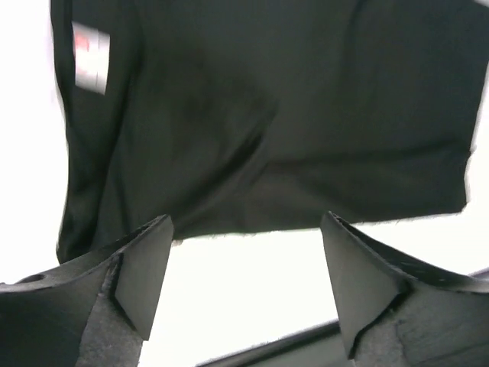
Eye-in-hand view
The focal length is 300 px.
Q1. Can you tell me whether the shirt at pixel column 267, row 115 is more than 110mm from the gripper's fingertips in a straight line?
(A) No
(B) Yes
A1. B

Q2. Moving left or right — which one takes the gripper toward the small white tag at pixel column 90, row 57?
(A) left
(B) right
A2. A

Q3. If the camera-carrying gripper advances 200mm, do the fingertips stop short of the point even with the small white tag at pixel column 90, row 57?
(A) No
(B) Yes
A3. A

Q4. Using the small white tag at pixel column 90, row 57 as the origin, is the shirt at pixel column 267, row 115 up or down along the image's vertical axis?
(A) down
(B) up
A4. A

